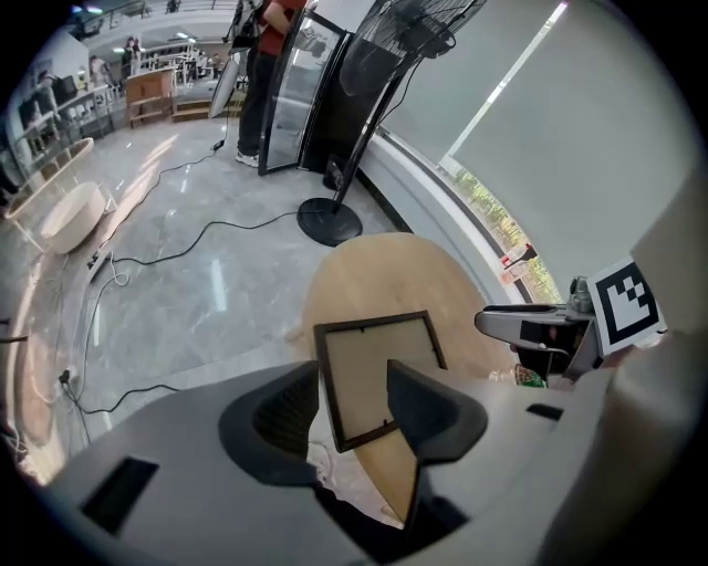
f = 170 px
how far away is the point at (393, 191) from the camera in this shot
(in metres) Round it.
1.27 m
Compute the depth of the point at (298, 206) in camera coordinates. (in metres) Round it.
1.02 m
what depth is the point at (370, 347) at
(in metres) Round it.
0.23 m
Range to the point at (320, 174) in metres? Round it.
1.33 m
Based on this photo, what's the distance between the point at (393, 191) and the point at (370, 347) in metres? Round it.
1.36 m
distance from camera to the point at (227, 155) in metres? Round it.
1.05 m
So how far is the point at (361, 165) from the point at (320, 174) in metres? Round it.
0.44 m
